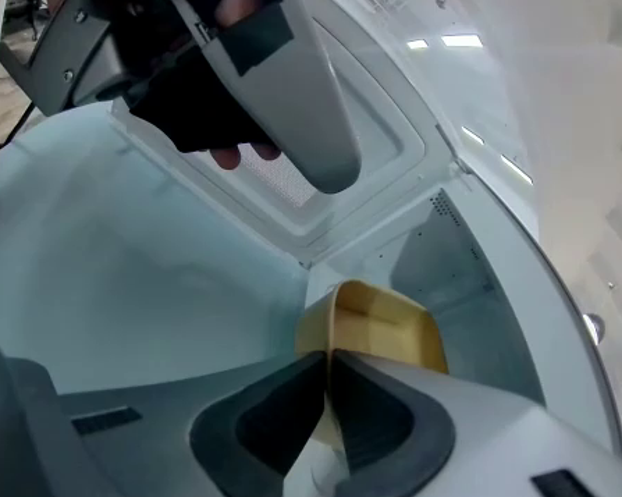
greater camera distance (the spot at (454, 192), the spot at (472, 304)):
spot at (472, 304)
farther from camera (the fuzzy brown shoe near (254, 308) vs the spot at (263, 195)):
Not found.
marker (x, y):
Marker not visible.
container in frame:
Yes.
